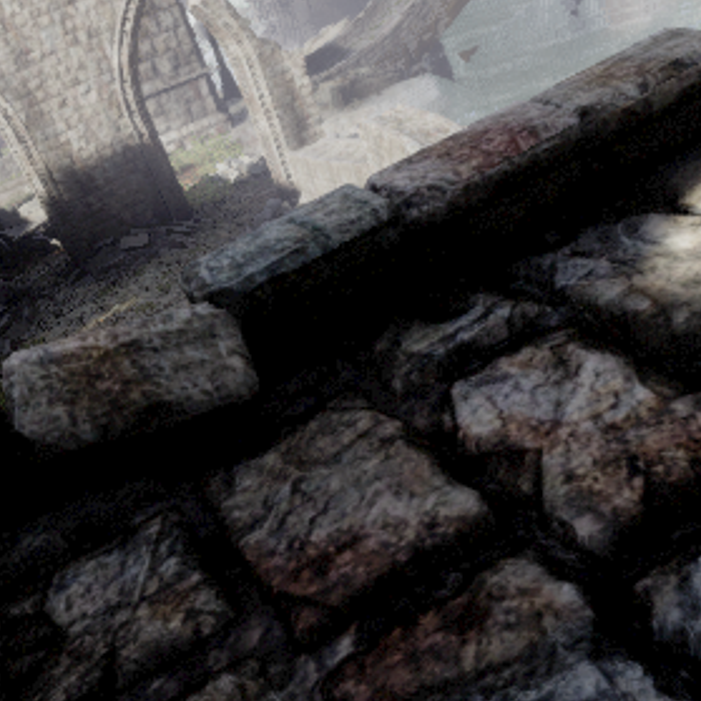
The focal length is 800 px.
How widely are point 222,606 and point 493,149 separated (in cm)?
139

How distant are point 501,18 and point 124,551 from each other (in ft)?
156

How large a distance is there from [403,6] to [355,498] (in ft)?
128

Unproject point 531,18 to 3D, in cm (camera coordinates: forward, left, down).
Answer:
(4251, -899, -1607)

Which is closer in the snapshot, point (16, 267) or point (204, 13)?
point (204, 13)

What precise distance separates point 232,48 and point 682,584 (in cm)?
2208

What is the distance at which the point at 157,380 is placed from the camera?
73.4 inches

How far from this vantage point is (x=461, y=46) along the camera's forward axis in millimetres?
43318

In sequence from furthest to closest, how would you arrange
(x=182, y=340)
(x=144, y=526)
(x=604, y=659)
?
(x=182, y=340) > (x=144, y=526) > (x=604, y=659)

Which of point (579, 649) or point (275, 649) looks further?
point (275, 649)

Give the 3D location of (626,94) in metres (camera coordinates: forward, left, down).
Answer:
(2.30, -0.75, -0.68)

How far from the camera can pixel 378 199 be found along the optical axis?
6.99 ft

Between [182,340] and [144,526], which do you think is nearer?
[144,526]

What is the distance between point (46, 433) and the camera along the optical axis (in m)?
1.81

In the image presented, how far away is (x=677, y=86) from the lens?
7.71 ft

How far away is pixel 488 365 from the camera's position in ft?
6.09

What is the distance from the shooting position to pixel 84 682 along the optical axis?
139 cm

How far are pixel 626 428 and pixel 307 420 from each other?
0.72 m

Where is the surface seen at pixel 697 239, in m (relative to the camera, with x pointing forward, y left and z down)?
(2.05, -0.86, -0.26)

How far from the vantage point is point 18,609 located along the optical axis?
1.61m

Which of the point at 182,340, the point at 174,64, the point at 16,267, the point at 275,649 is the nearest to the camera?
the point at 275,649

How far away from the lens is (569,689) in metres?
1.11

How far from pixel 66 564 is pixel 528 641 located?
102 centimetres
